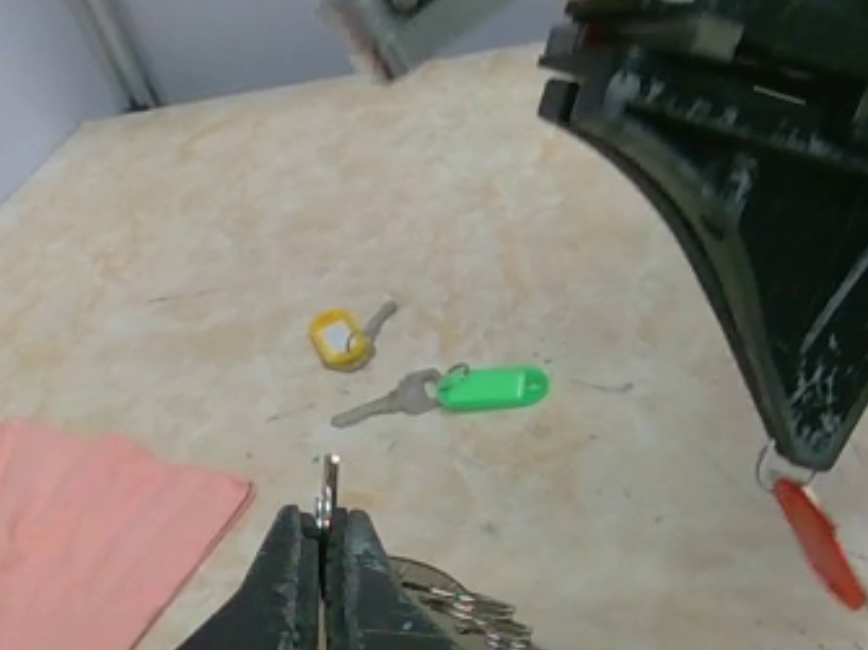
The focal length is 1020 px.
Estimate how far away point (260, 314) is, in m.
0.55
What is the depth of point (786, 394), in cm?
25.6
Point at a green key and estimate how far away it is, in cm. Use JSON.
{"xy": [467, 392], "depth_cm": 43.7}
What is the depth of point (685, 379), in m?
0.40
